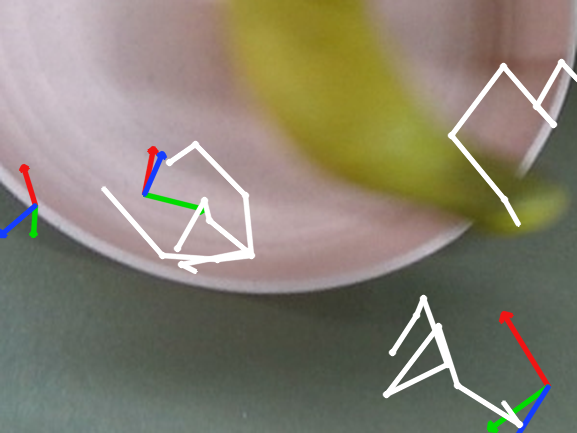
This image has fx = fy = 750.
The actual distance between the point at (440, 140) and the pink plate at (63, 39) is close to 11.2 cm.
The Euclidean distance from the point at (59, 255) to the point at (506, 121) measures 13.6 cm.
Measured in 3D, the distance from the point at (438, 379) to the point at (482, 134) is 7.3 cm.
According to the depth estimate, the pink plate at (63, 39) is 21.1 cm from the camera.
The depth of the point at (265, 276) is 20.6 cm.
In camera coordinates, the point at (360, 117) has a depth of 20.8 cm.
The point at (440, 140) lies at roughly 21.5 cm from the camera.
